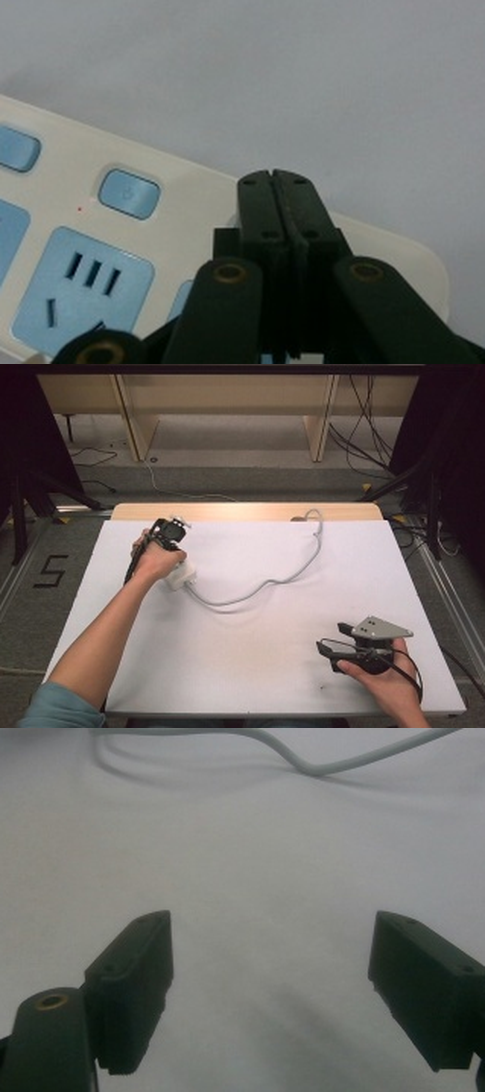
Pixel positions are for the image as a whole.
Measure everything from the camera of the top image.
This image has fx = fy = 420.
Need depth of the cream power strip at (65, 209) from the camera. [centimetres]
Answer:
12.3cm
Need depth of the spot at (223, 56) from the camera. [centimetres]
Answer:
16.2cm
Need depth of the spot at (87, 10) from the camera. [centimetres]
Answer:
17.3cm
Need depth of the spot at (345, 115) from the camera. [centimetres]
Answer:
15.1cm
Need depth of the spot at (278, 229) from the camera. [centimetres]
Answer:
8.1cm
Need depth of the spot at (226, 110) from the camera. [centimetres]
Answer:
15.7cm
